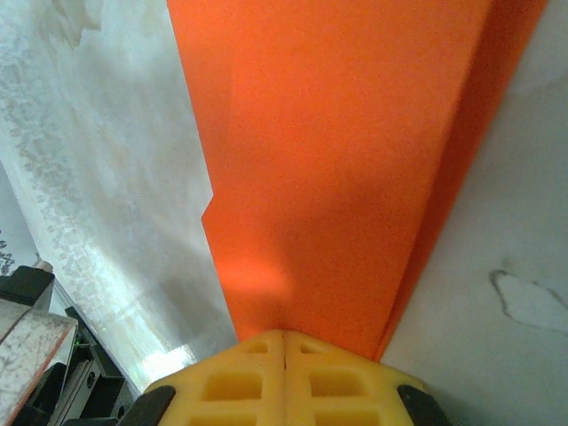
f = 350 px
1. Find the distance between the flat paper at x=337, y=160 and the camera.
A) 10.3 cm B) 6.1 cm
B
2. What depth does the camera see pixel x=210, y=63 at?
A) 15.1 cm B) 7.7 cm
B
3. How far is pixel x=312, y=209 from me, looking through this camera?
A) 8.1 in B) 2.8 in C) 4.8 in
B
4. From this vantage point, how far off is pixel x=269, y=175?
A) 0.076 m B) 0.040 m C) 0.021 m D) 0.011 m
A
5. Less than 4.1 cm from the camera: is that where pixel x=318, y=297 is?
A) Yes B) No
B
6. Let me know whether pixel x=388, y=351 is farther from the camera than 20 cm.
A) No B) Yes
A
